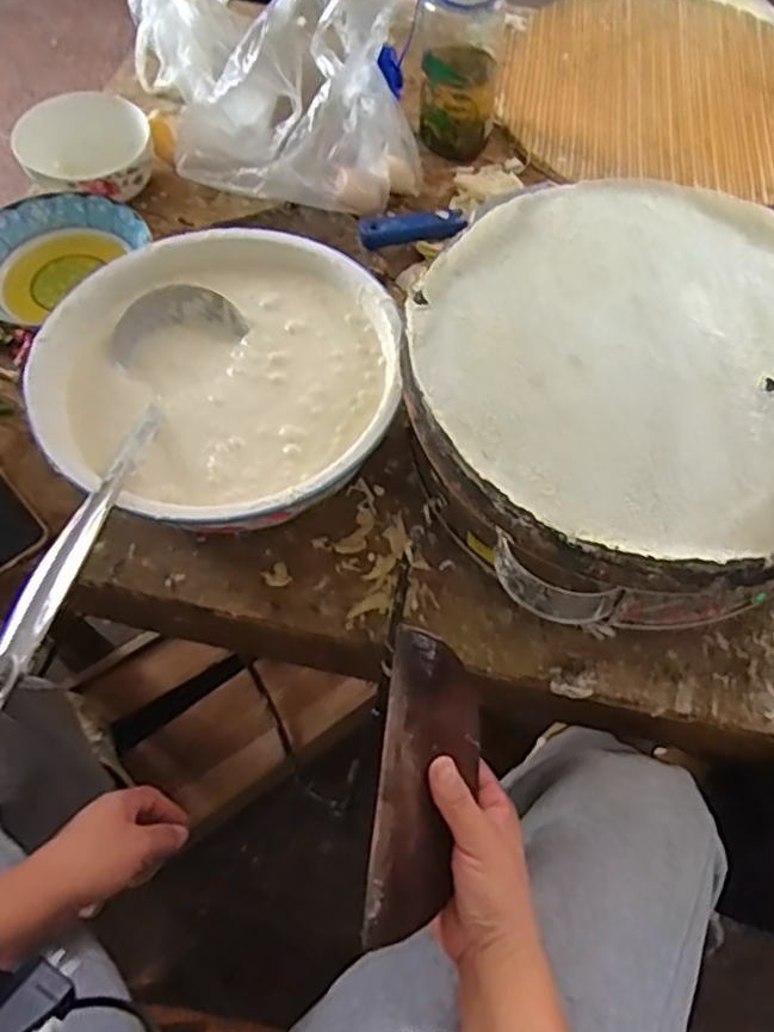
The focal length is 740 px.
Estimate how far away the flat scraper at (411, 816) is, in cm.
45.5
